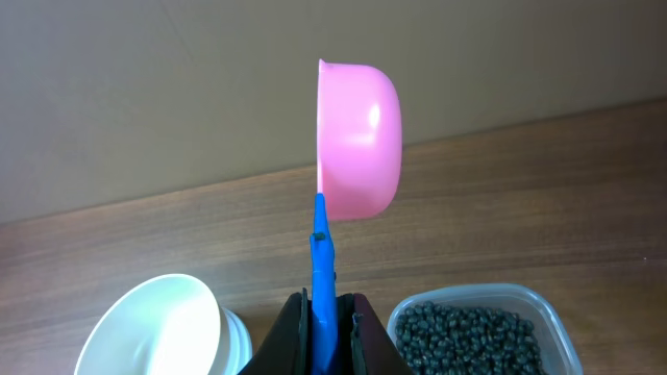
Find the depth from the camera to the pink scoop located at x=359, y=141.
~0.134 meters
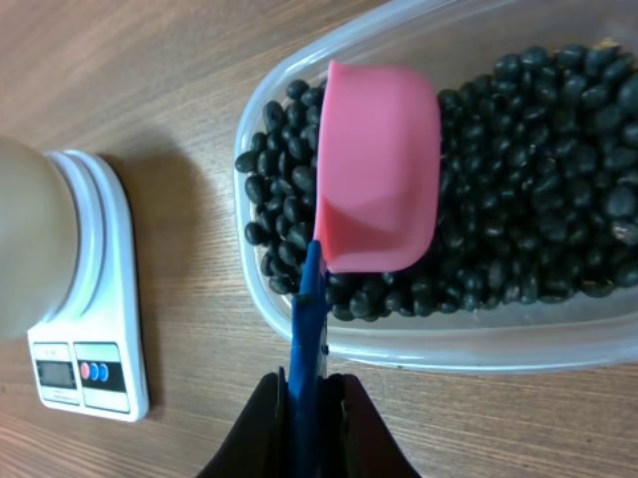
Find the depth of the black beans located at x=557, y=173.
~0.156 meters
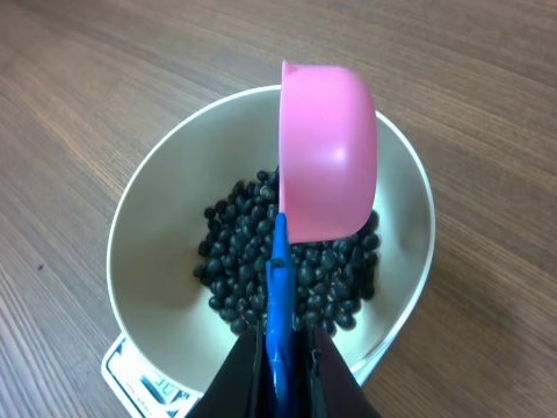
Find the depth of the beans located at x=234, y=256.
~0.243 meters
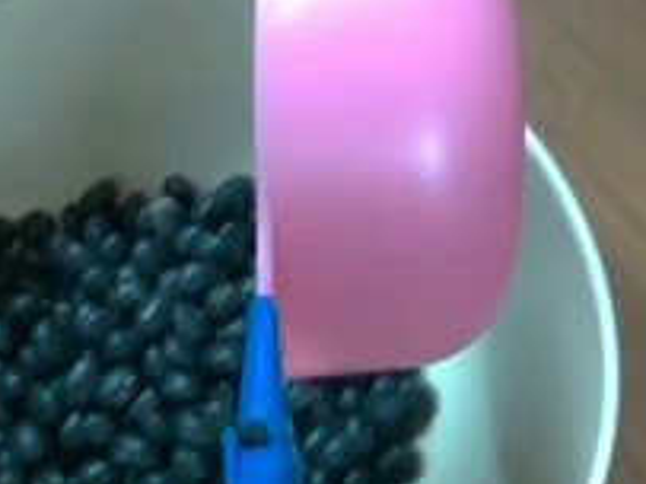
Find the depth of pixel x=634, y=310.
~0.312 meters
